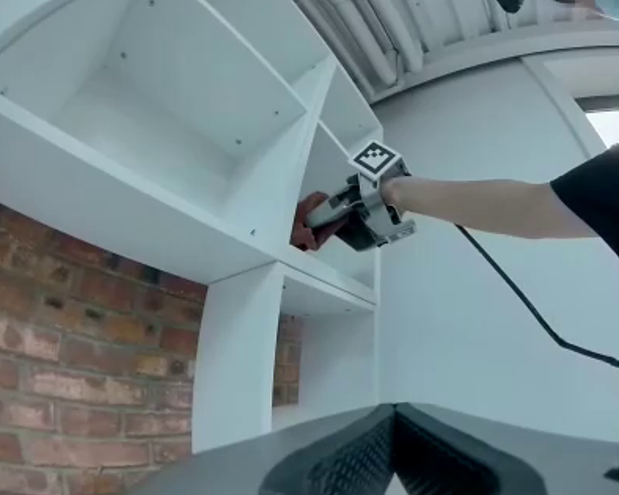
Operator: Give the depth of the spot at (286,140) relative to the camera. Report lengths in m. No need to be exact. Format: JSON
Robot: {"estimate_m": 0.47}
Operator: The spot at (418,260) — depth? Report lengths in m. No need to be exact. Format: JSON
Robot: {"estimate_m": 0.85}
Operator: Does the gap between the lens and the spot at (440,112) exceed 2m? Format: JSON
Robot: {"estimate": false}
